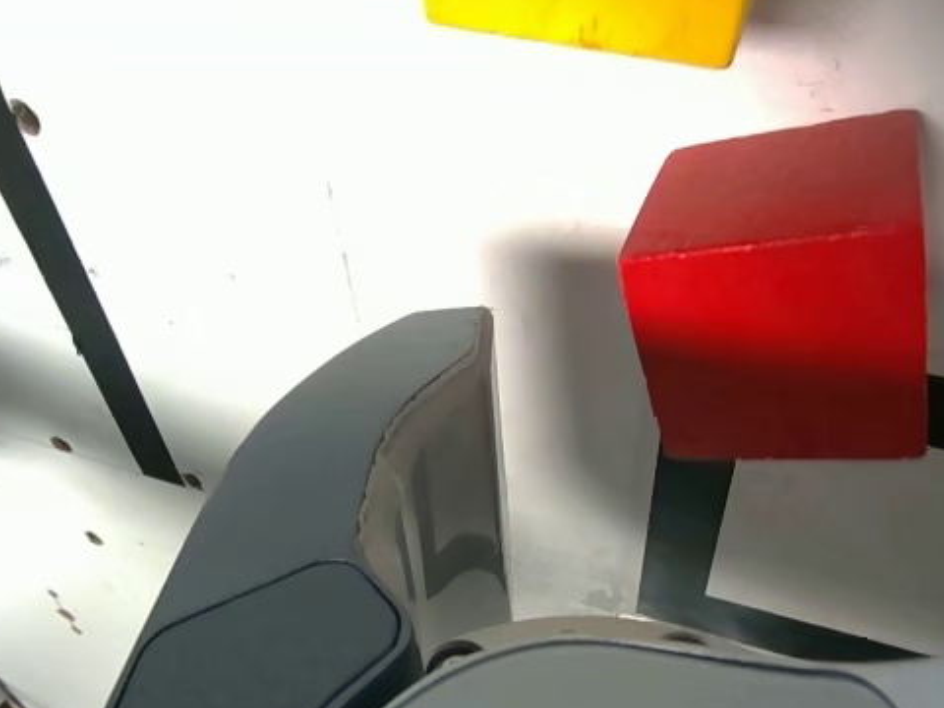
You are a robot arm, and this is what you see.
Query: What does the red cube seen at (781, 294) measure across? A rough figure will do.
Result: 4 centimetres
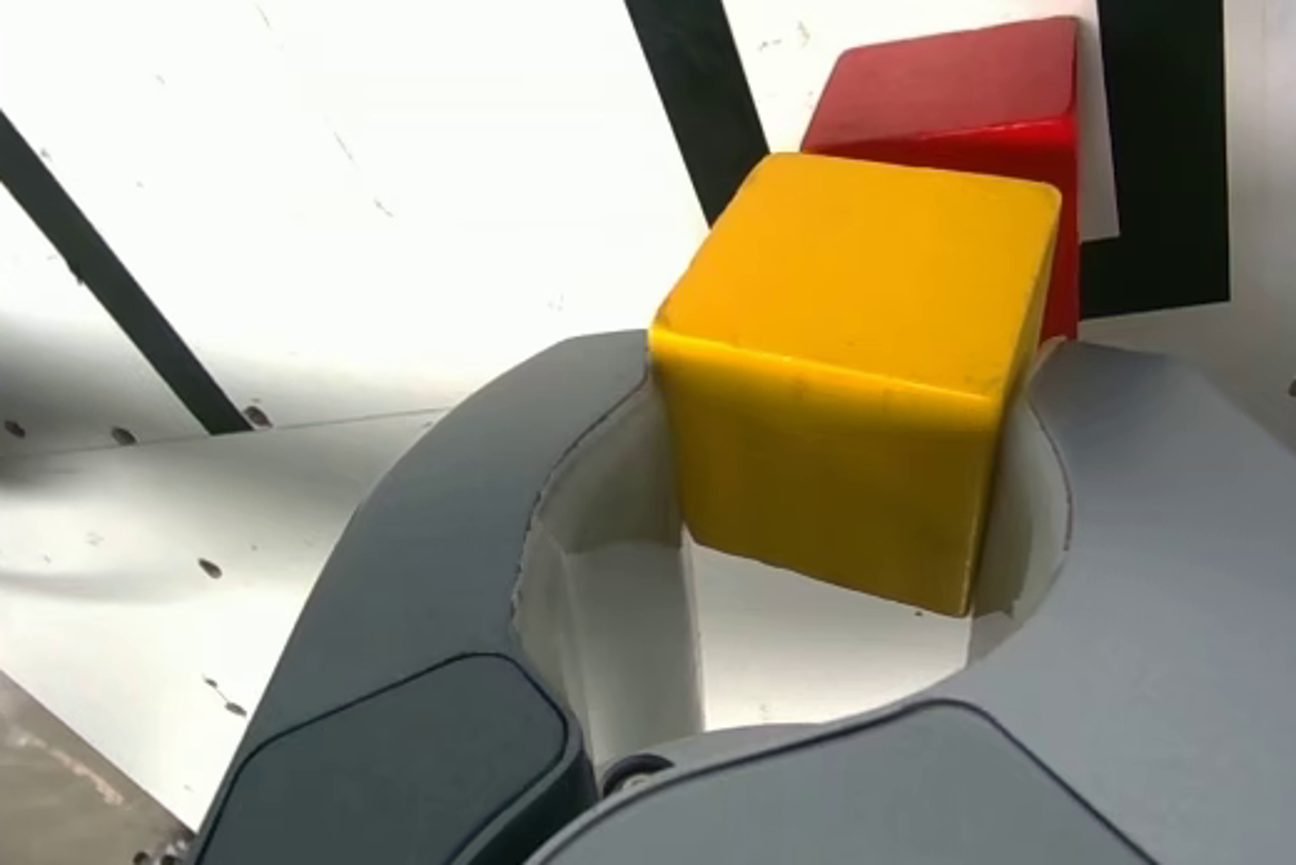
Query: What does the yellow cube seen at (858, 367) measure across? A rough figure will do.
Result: 4 centimetres
